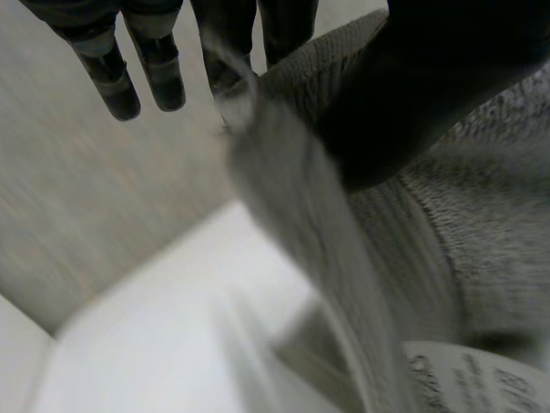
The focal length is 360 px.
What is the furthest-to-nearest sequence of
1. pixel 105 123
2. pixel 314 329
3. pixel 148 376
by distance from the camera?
pixel 105 123
pixel 148 376
pixel 314 329

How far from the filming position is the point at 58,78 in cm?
51.8

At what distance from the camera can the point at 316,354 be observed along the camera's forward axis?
0.263m

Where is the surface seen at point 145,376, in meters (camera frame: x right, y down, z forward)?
(-0.146, 0.191, 0.398)

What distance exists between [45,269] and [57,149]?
194 millimetres

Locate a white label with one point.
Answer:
[476,392]

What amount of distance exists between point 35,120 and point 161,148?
0.180 meters

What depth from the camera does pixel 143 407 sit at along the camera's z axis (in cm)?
36.3

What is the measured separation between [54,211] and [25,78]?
0.642 ft

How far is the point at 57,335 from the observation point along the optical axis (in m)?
0.577

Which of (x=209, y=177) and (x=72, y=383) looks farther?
(x=209, y=177)

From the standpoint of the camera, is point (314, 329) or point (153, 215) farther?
point (153, 215)

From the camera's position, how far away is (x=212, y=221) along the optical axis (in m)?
0.635

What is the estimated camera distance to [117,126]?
561 mm

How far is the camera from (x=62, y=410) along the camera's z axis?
1.369 ft

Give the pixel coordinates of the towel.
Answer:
(494,228)

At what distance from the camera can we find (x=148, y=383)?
387 mm

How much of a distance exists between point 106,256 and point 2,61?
0.317 meters

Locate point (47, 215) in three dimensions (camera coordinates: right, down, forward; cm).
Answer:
(-35.4, 1.4, 55.5)
